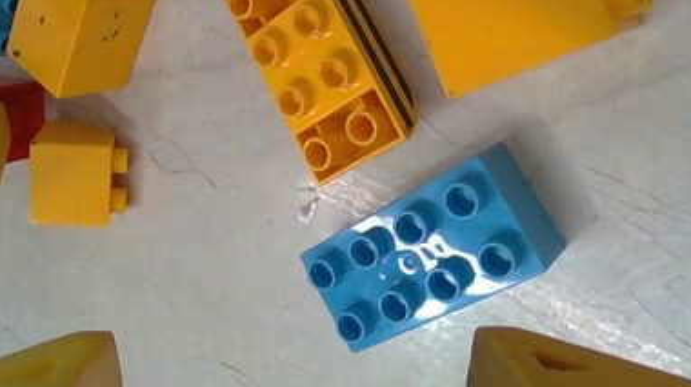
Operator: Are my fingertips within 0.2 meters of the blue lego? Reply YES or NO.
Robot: YES
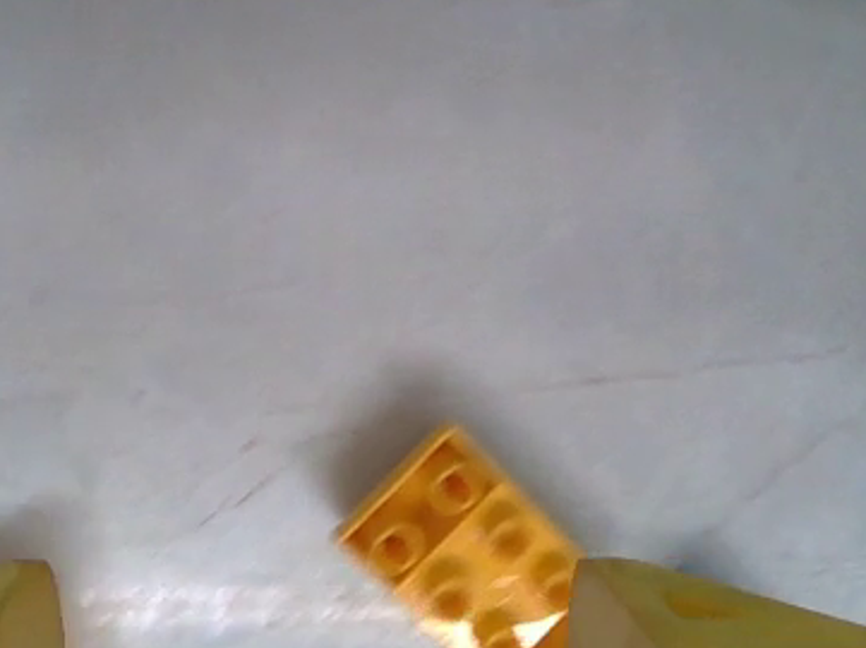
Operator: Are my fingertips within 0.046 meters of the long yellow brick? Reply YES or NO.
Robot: NO
